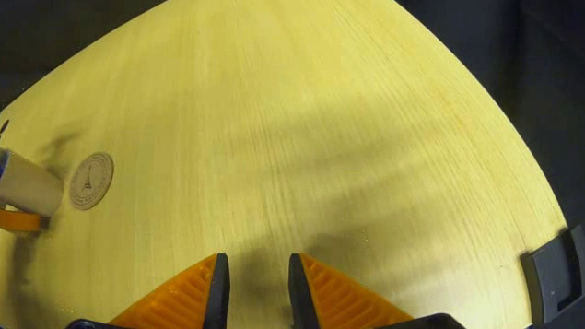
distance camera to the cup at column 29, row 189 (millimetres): 279
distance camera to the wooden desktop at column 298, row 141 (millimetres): 259
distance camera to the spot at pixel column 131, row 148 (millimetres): 327
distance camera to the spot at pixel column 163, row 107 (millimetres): 343
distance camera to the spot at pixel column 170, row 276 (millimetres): 234
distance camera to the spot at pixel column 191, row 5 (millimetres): 469
